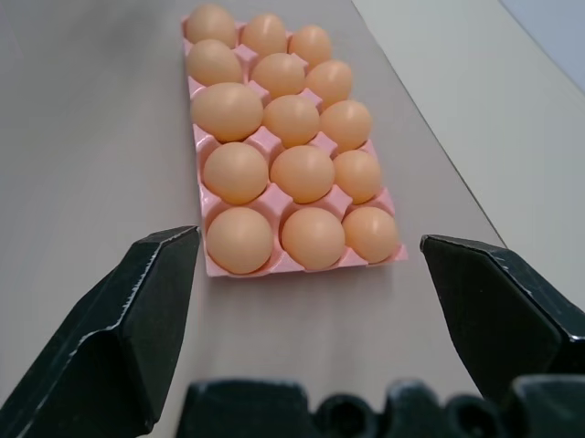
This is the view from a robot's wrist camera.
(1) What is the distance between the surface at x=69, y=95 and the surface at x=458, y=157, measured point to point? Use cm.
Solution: 35.2
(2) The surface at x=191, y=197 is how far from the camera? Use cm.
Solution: 24.9
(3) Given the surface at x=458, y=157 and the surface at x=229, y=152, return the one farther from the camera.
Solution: surface at x=458, y=157
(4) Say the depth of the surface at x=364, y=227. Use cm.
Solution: 23.4
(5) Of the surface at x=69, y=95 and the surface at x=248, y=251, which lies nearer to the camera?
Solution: surface at x=248, y=251
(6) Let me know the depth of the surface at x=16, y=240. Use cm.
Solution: 19.9
